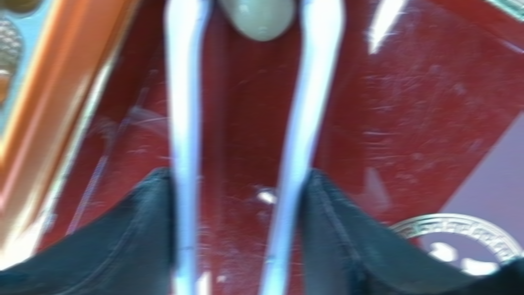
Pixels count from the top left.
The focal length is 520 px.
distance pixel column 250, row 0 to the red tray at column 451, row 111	6.6cm
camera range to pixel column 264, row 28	12.6cm
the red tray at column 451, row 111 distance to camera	14.7cm
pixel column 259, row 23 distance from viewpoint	12.5cm
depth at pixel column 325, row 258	8.7cm
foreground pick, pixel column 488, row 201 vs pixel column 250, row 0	Pixel column 250, row 0
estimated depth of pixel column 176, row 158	12.8cm
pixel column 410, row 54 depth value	14.1cm
